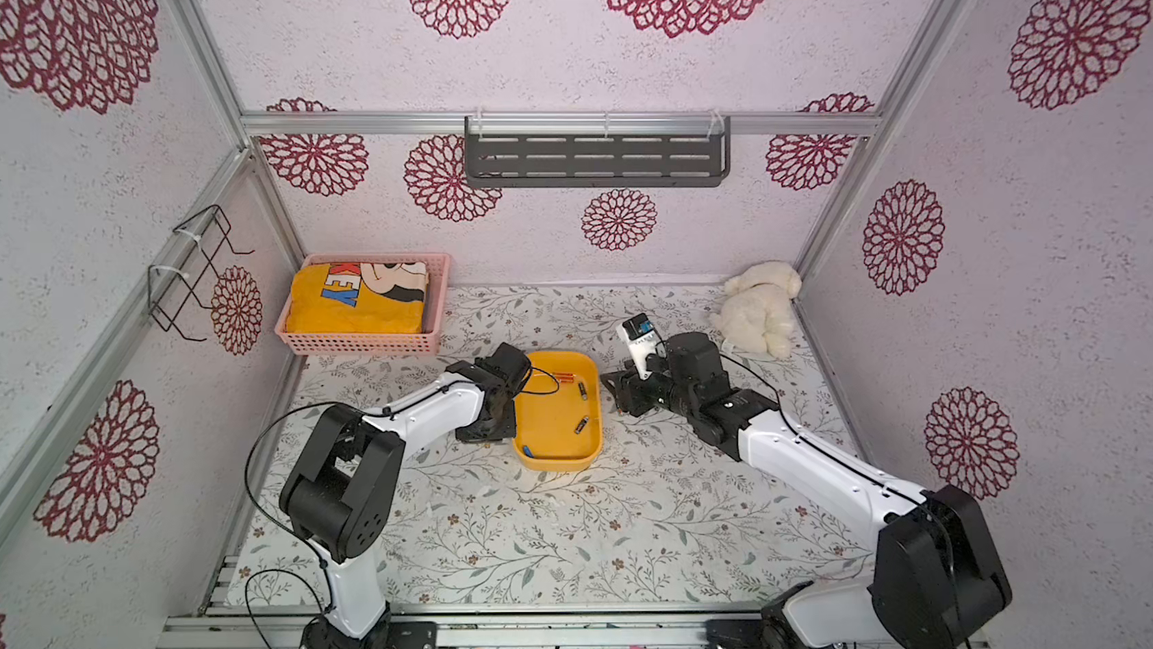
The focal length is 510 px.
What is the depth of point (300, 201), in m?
1.095
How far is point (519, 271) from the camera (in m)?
1.254
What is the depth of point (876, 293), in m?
1.009
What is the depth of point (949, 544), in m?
0.474
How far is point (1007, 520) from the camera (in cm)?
72.8
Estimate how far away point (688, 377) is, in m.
0.671
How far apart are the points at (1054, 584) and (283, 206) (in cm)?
141.8
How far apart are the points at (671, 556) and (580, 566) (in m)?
0.152
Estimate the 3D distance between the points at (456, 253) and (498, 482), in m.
0.551
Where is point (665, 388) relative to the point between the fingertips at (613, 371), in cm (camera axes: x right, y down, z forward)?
5.3, 1.5, -13.5
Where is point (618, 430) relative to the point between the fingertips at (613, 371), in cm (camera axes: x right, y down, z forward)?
3.2, 12.6, 13.4
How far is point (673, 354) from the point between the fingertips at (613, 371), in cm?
19.9
